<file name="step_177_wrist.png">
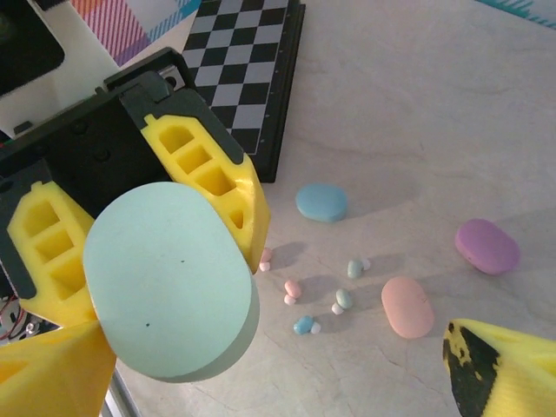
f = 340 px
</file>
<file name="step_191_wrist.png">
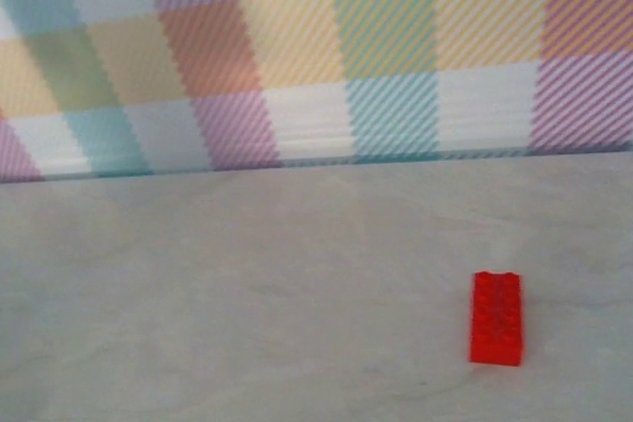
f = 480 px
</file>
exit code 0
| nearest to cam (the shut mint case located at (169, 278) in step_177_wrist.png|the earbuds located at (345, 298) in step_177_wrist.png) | shut mint case |
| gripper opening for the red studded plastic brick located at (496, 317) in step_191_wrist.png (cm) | 3.0 |
